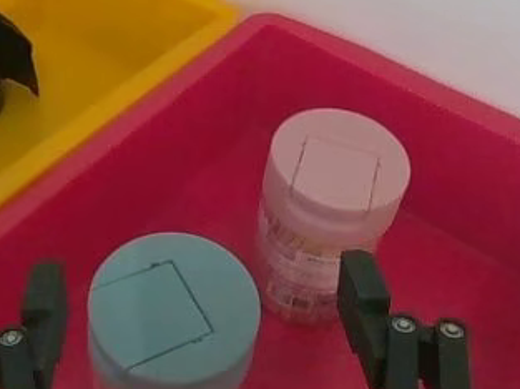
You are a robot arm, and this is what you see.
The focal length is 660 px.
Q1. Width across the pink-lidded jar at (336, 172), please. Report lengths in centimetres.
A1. Just about 4.4cm.

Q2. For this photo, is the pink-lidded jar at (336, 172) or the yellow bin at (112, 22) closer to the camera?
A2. The pink-lidded jar.

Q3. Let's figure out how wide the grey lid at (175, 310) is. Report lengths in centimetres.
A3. Around 4.8cm across.

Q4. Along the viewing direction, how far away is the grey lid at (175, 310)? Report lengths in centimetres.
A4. About 18.4cm from the camera.

